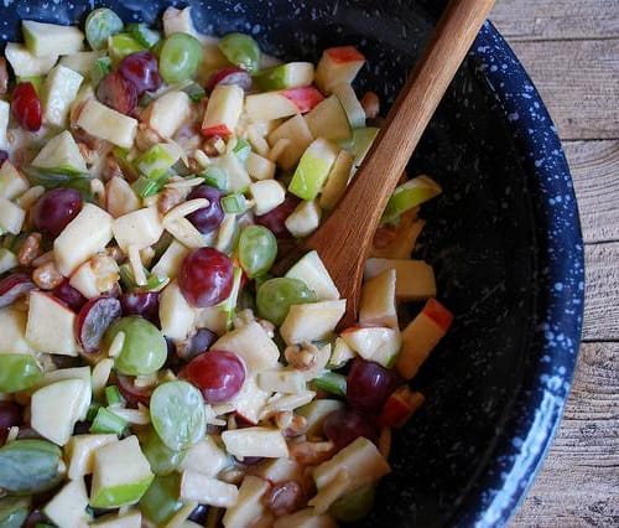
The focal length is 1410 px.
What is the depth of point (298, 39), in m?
0.507
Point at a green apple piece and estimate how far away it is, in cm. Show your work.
Position in the image: (119, 475)
Endpoints: (105, 507), (135, 436)
Apparent size = sqrt((135 - 105)**2 + (507 - 436)**2) = 77 px
Physical size ~ 2.3 cm
Distance = focal length * physical size / apparent size = 1410 * 2.3 / 77 = 42.1 cm
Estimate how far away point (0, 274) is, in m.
0.463
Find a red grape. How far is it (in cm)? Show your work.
Position in the image: (217, 374)
Endpoints: (185, 368), (244, 381)
Apparent size = sqrt((244 - 185)**2 + (381 - 368)**2) = 60 px
Physical size ~ 1.9 cm
Distance = focal length * physical size / apparent size = 1410 * 1.9 / 60 = 44.6 cm
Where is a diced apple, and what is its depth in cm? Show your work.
Position in the image: (422, 337)
Endpoints: (401, 373), (441, 304)
Apparent size = sqrt((441 - 401)**2 + (373 - 304)**2) = 80 px
Physical size ~ 2.6 cm
Distance = focal length * physical size / apparent size = 1410 * 2.6 / 80 = 45.8 cm
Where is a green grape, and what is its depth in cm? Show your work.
Position in the image: (177, 414)
Endpoints: (171, 382), (185, 448)
Apparent size = sqrt((185 - 171)**2 + (448 - 382)**2) = 67 px
Physical size ~ 2.0 cm
Distance = focal length * physical size / apparent size = 1410 * 2.0 / 67 = 42.1 cm
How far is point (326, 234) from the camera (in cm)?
46.0
